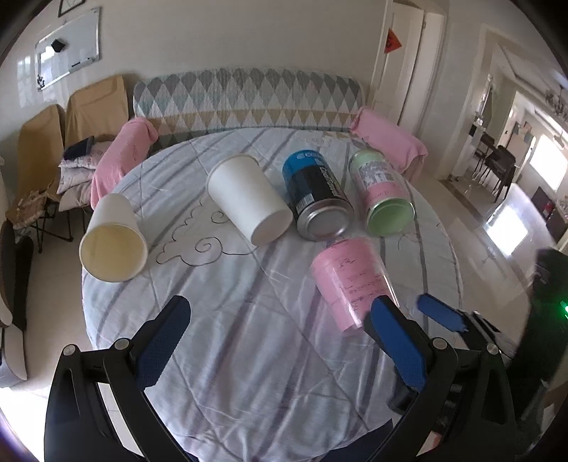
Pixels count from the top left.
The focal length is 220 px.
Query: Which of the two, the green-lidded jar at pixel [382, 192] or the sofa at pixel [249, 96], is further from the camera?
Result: sofa
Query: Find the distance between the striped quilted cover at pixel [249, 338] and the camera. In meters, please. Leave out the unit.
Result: 0.163
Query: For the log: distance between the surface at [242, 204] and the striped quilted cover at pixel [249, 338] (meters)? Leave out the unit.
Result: 0.121
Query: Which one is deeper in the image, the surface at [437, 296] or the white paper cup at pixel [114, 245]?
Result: surface at [437, 296]
